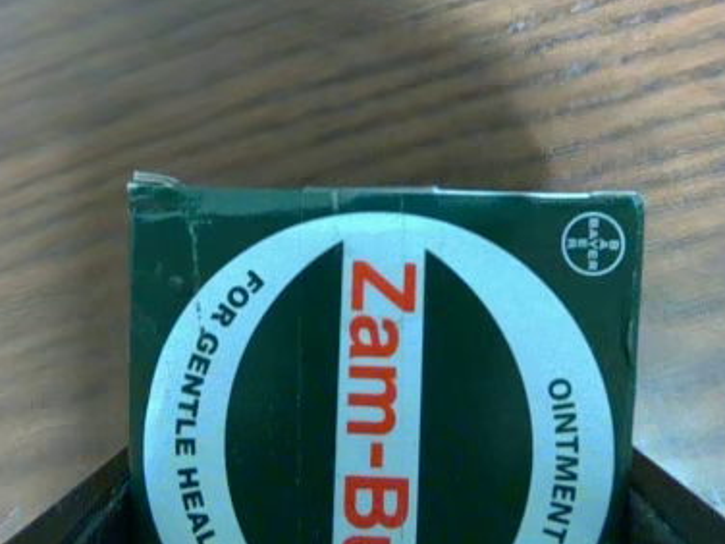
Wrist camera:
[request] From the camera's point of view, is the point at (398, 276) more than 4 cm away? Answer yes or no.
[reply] yes
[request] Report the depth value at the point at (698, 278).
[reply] I'd say 10.4 cm.
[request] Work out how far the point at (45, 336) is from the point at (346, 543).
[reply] roughly 7.2 cm
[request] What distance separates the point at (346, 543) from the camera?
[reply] I'd say 7.3 cm.
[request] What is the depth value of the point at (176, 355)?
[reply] Depth: 7.4 cm.
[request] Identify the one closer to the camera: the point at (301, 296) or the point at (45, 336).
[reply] The point at (301, 296) is closest.
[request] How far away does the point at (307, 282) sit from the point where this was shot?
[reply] 7.3 cm or so.
